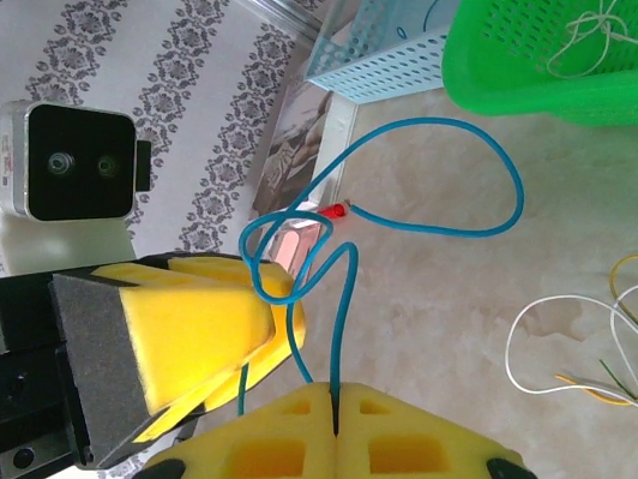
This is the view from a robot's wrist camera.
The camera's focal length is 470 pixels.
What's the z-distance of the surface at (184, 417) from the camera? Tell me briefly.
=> Looking through the camera, the surface at (184, 417) is about 147 mm away.
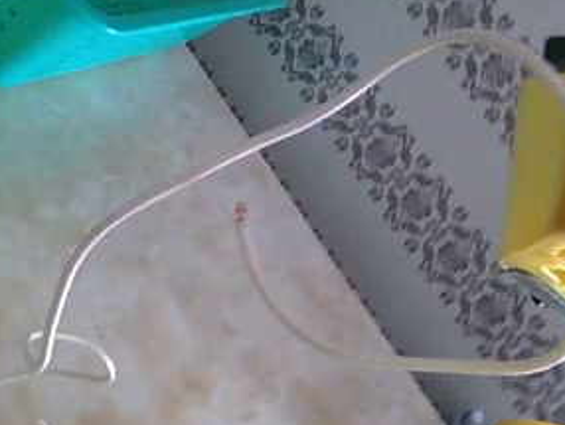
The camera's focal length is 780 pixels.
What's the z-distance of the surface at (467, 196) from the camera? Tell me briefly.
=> Looking through the camera, the surface at (467, 196) is about 737 mm away.
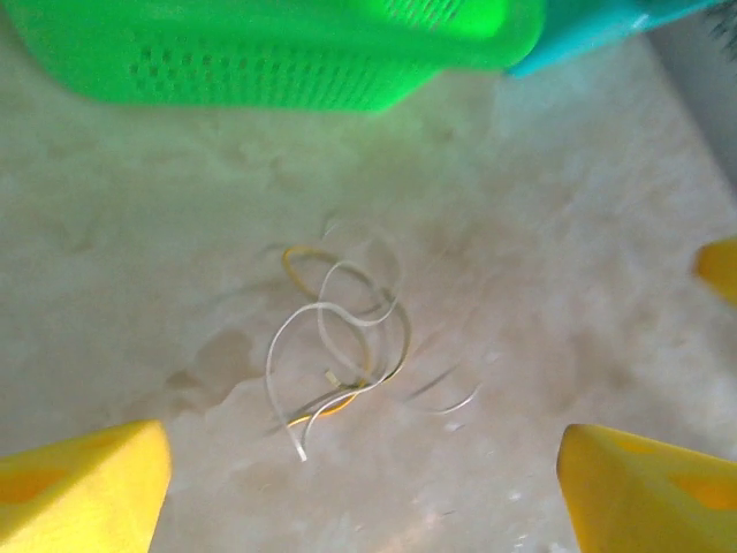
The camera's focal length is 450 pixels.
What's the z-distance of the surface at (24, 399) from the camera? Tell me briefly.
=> Looking through the camera, the surface at (24, 399) is about 165 mm away.
